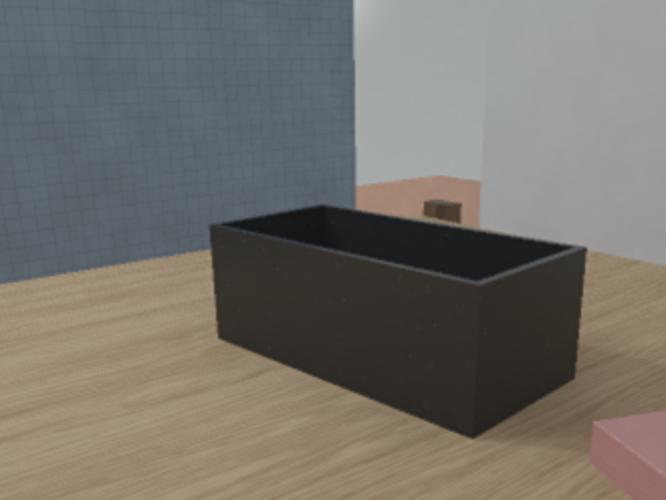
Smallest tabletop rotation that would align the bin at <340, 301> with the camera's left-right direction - 46 degrees
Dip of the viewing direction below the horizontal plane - 13 degrees
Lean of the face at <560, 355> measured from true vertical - 0 degrees
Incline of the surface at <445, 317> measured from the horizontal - 90 degrees
